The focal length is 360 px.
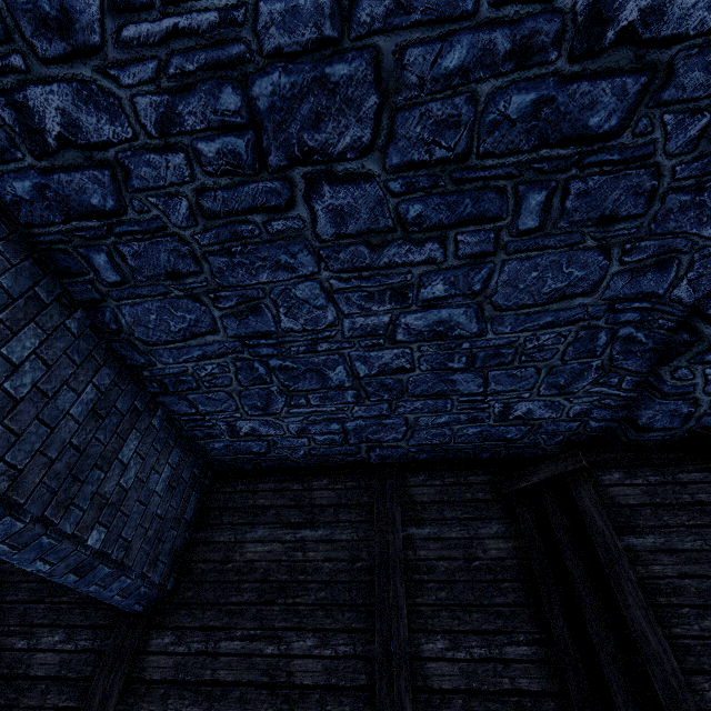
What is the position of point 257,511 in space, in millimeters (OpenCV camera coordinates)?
(-1361, 2161, 4922)

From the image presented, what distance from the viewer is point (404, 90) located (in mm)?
2150

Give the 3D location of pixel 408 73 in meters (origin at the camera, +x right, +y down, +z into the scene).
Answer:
(0.31, -1.66, 2.10)

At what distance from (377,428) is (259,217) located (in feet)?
9.52

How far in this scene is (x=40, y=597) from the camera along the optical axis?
4.48 meters

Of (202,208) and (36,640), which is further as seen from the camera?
(36,640)

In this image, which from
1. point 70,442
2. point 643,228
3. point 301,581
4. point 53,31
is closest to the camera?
point 53,31

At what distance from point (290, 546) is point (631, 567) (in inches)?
145

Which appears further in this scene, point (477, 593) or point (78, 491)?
point (477, 593)

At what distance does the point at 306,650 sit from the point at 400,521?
1.67 m

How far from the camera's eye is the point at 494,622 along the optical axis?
371 cm

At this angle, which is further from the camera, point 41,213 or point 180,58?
point 41,213

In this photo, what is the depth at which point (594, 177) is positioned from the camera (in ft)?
8.04

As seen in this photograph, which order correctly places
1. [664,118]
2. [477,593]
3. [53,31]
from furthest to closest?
[477,593] → [664,118] → [53,31]

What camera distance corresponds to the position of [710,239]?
2713mm

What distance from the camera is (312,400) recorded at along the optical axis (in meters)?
4.22

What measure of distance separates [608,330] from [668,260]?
0.74 meters

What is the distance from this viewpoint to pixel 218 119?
2287 mm

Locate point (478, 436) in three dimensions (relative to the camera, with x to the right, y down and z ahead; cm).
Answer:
(160, 105, 462)

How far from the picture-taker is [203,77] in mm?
2141

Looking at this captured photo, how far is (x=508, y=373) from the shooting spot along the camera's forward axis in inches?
150

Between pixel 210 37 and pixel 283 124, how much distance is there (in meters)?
0.55

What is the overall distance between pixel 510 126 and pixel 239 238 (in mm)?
2068
